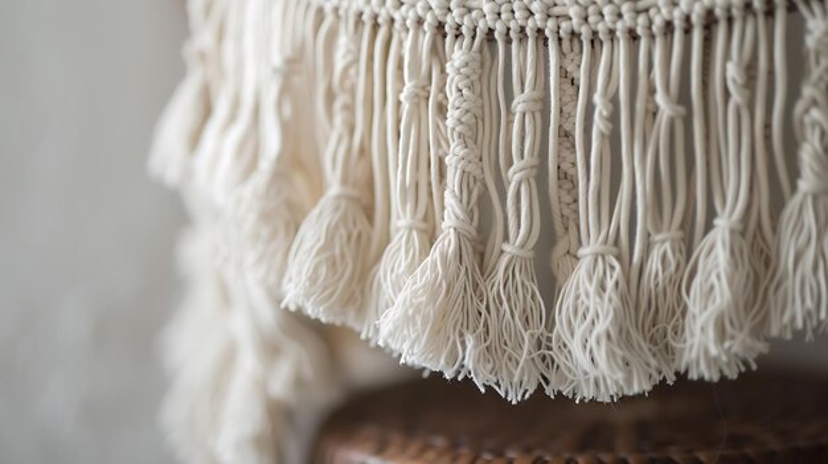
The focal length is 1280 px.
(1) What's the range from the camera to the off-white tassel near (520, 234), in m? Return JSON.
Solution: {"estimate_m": 0.614}
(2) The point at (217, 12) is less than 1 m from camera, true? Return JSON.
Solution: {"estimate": true}
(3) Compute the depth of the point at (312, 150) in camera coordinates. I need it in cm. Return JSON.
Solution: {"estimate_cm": 69.6}
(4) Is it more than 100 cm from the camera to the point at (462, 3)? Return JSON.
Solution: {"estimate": false}
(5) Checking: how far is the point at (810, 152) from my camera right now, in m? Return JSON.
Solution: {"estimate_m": 0.569}
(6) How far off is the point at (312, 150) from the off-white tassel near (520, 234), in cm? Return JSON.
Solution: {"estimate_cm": 14.2}
